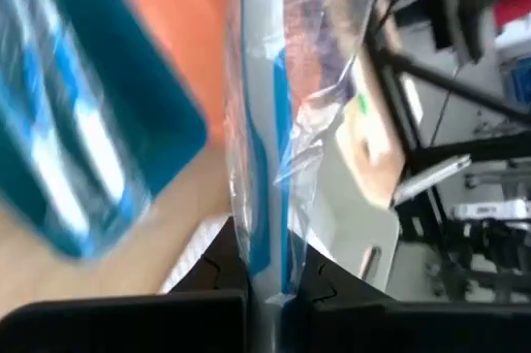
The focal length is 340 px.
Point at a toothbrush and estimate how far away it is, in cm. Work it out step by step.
Location: (100, 148)
Edge pixels: (70, 103), (93, 94)
Span in the image = √((93 − 70)² + (103 − 94)²) = 25 px
Real span ≈ 1.3 cm
Distance from the camera = focal length × real span / span in the image = 340 × 1.3 / 25 = 17.7 cm
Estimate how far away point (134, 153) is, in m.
0.256
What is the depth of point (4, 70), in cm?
18.4
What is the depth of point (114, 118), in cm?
25.0
